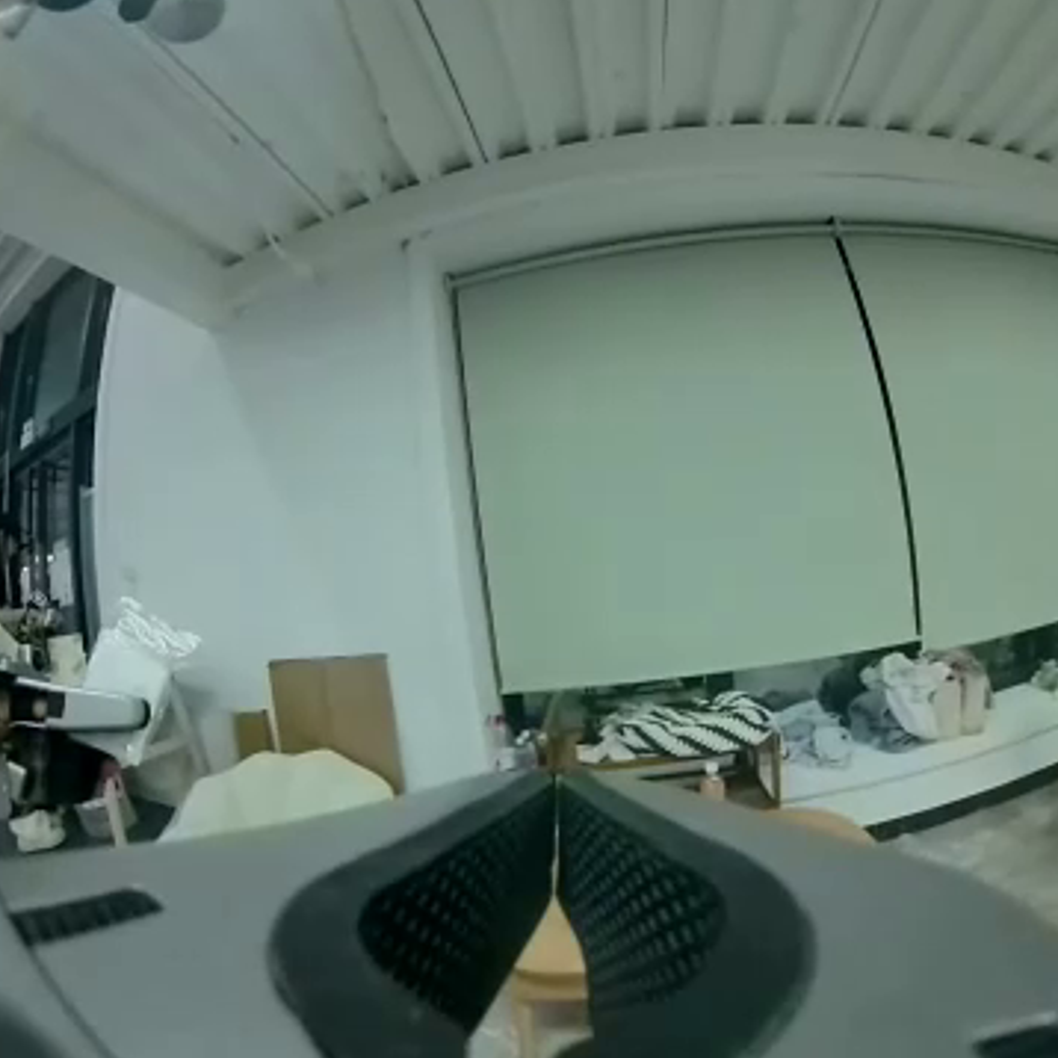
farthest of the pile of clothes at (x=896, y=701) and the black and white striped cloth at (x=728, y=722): the pile of clothes
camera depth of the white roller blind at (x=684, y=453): 1.690m
